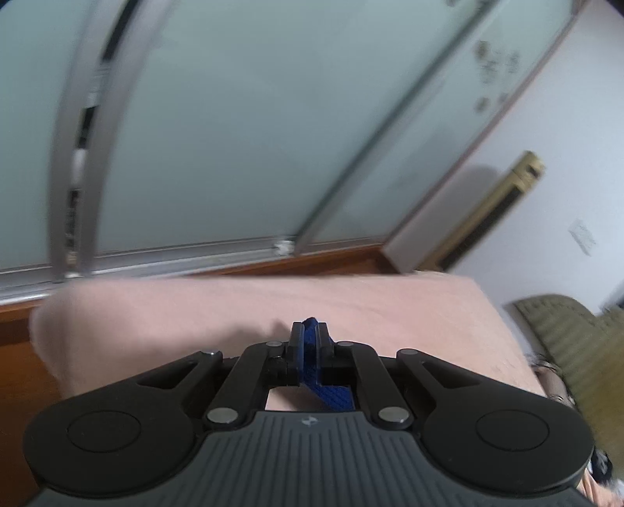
Give me the depth of pixel [74, 360].
Its depth is about 4.5 in.
Guess how far pixel [341, 140] is from the lens.
Looks like 29.4 in.
Report the depth value at pixel [75, 244].
About 17.6 in from the camera.
Please compute the straight-line distance between pixel [559, 225] and pixel [75, 244].
Around 73.5 in, point to point.
What distance separates pixel [341, 140] from pixel [96, 362]?
Roughly 29.9 in.
Tell me how far it is between pixel [136, 139] and pixel [74, 360].
It comes to 16.9 in.
i need the depth for pixel [96, 362]
It's about 4.8 in away.
